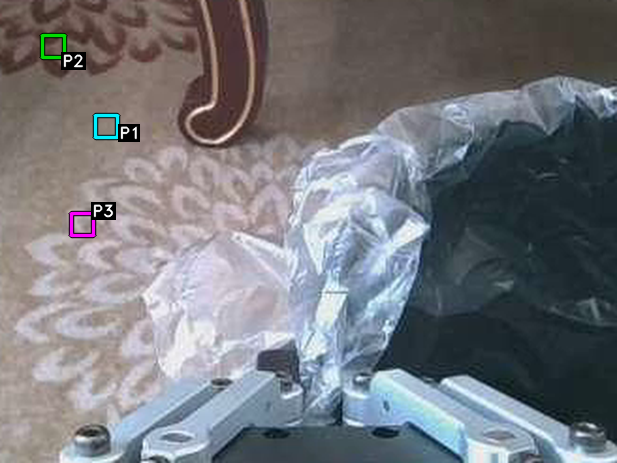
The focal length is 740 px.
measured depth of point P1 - 882 mm.
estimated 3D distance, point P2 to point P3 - 351 mm.
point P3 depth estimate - 767 mm.
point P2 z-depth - 990 mm.
